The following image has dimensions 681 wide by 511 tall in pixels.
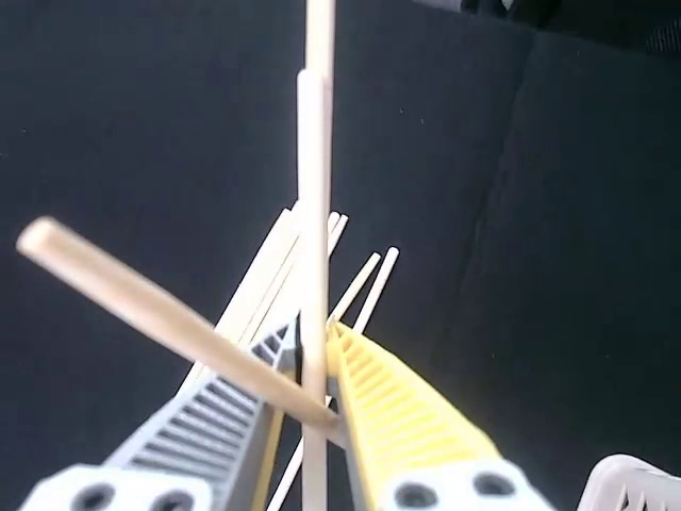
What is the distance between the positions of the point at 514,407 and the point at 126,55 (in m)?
0.32

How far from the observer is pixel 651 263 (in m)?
0.27

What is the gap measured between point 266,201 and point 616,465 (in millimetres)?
235

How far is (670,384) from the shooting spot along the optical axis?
26.0cm

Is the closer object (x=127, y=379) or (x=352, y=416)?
(x=352, y=416)

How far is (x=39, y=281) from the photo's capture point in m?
0.29

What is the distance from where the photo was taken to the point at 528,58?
0.995 ft

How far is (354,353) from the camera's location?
11.6 centimetres

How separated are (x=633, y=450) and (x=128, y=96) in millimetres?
361

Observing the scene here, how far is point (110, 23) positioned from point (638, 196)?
0.35 m

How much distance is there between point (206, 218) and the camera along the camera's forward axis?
0.970 feet

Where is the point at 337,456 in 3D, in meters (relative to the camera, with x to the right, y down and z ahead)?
(0.005, 0.111, 0.261)

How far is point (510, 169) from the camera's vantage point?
29.1 centimetres

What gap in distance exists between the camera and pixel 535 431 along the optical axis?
25.9 cm

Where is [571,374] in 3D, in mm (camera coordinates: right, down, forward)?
(132, 68, 264)

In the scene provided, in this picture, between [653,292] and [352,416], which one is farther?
[653,292]
